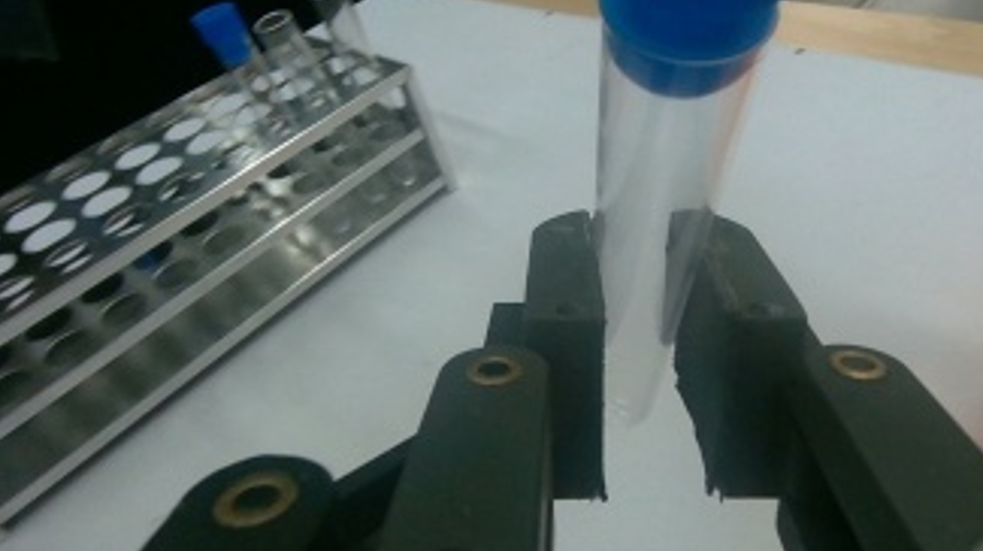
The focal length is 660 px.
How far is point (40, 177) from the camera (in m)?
0.29
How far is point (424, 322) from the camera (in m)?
0.29
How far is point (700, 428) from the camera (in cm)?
9.1
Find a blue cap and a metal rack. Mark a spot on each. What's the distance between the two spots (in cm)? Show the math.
Blue cap: at (219, 22), depth ≈ 25.3 cm
Metal rack: at (182, 195), depth ≈ 26.0 cm
Offset across the image ≈ 6.9 cm
Depth offset = 26.0 - 25.3 = 0.7 cm
Distance = sqrt(offset across the image^2 + depth offset^2) = sqrt(6.9^2 + 0.7^2) = 6.9 cm
